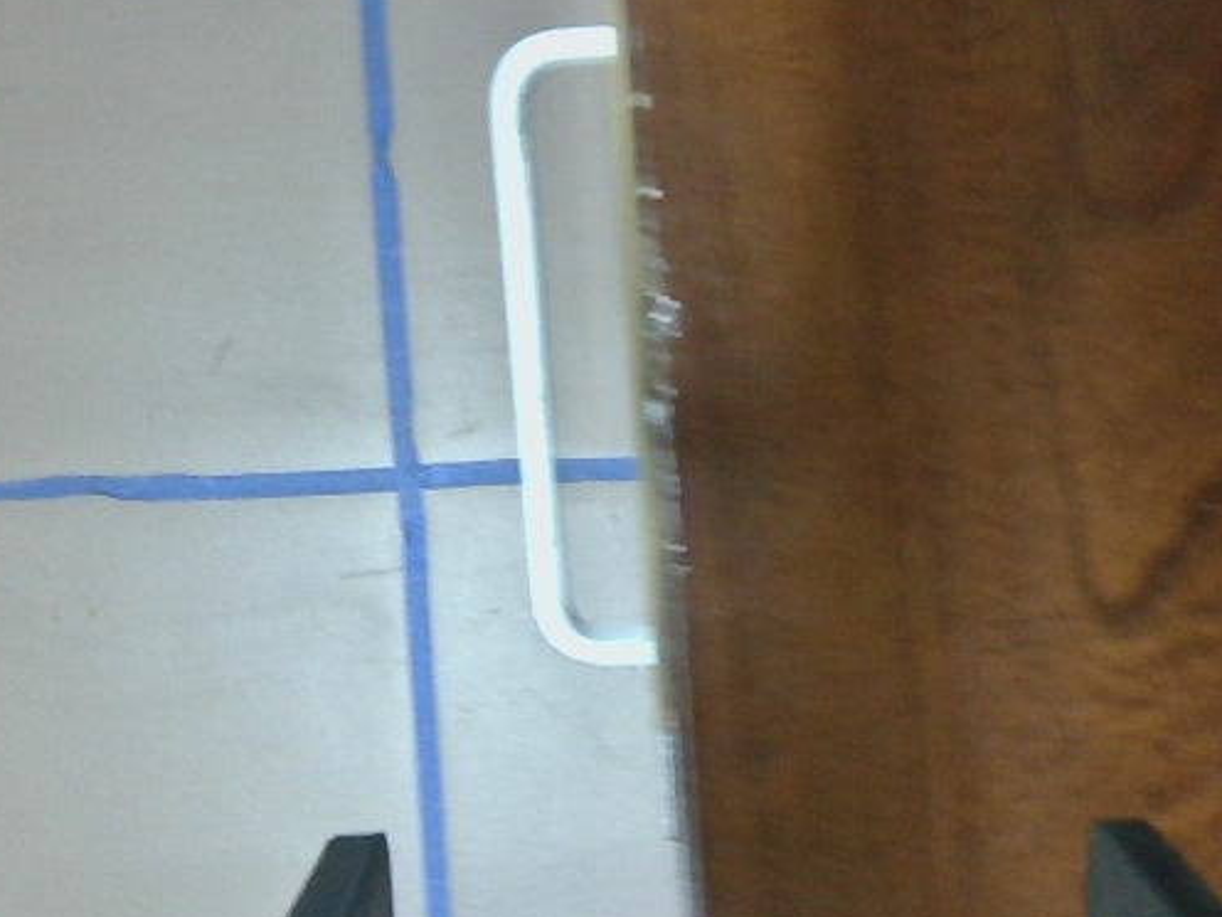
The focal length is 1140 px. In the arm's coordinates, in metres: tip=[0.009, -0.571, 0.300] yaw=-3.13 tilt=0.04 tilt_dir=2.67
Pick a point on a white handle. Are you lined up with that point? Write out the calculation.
White handle: at (567, 45)
Spot straight below the gripper: (684, 644)
Error right in the picture ≈ -0.028 m
Error up in the picture ≈ 0.172 m
Picture right, in the arm's axes = (cos(yaw), sin(yaw)) = (cos(-3.13), sin(-3.13)) = (-1.000, -0.012)
Picture up, in the arm's axes = (-sin(yaw), cos(yaw)) = (0.012, -1.000)
Move = error right · picture right + error up · picture up = -0.028 · (-1.000, -0.012) + 0.172 · (0.012, -1.000) = (0.030, -0.172) m
Goal = tip + move = (0.009, -0.571) + (0.030, -0.172) = (0.039, -0.743) m
Distance to move = √(0.030² + (-0.172)²) = 0.175 m
Lined up (within 0.02 m)? 0.175 ≥ 0.02, so no
